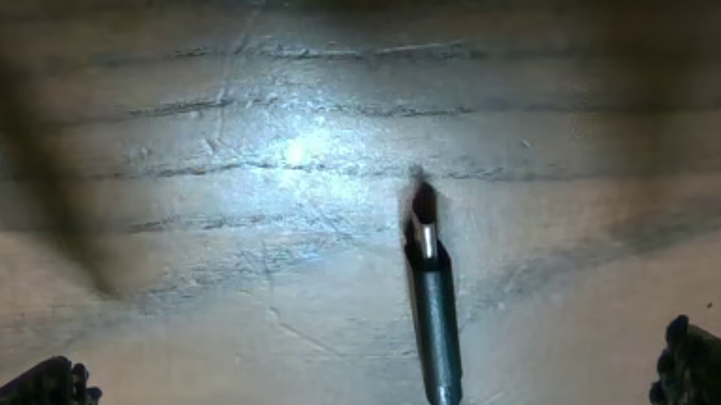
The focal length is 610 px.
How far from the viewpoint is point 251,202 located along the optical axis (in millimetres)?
99

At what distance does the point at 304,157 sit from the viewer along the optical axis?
95 mm

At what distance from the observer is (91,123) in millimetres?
89

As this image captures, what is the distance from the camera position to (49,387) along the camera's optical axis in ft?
0.291

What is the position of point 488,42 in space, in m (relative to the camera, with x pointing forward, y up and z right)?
(0.085, 0.022, 0.018)

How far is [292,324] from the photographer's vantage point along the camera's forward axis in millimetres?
116

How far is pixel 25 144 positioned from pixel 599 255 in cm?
9.7

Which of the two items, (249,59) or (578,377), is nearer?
(249,59)

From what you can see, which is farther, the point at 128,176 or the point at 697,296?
the point at 697,296

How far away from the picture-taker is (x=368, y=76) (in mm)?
87

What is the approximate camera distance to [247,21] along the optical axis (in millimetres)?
81

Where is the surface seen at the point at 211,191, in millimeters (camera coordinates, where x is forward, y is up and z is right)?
(97, 2, -24)

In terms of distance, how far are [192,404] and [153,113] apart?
0.224ft

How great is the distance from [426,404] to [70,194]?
0.083 metres

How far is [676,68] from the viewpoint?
89 mm

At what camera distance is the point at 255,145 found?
0.305 ft

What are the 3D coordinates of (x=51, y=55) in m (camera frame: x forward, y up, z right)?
(0.083, 0.020, -0.043)

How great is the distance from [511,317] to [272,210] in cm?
5.1

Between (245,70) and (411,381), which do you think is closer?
(245,70)

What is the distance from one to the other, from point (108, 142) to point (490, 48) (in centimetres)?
5.8
